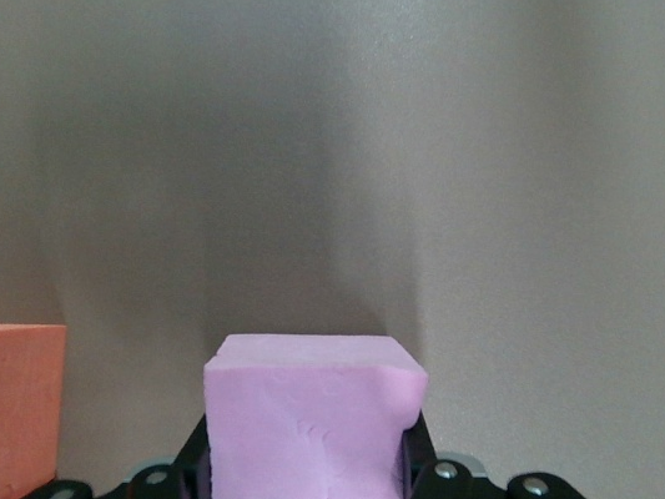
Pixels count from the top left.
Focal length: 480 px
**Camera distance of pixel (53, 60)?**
Looks like 214 mm.

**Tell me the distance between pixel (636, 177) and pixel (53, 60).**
Around 262 mm.

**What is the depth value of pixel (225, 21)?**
The depth is 216 mm.

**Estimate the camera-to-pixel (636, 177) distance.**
Looks like 207 mm.

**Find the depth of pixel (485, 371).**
Maybe 197 mm.

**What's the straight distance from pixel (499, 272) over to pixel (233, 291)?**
They're about 111 mm apart.

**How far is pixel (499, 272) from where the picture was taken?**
I'd say 202 mm.

